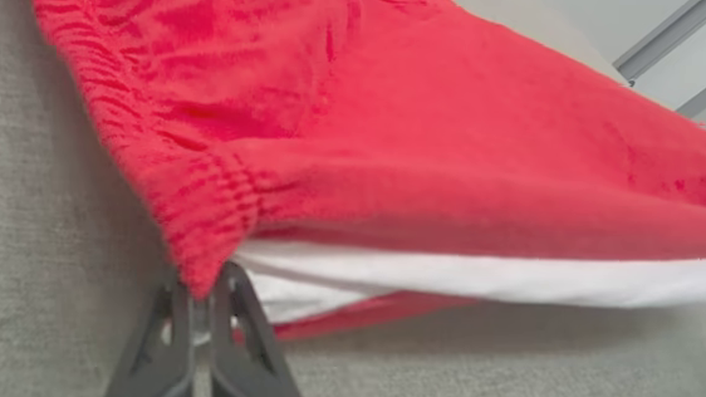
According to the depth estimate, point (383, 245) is 15 centimetres from the camera.
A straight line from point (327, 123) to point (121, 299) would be 9 centimetres long.
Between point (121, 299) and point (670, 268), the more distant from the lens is point (670, 268).
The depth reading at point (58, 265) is 13 centimetres.
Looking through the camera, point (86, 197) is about 14 centimetres away.
